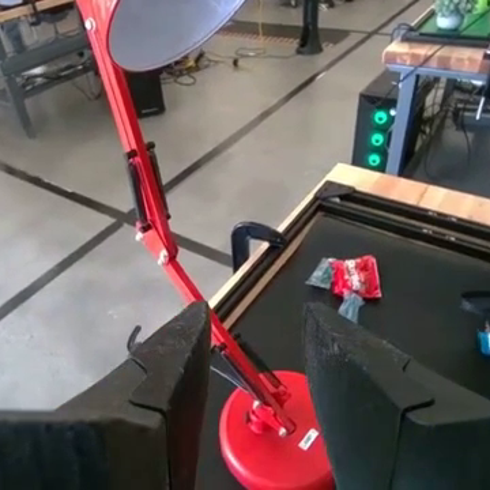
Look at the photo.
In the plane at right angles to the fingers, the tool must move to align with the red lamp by 61 millimeters to the left and 89 millimeters up.
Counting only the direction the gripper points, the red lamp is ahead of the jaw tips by 216 millimeters.
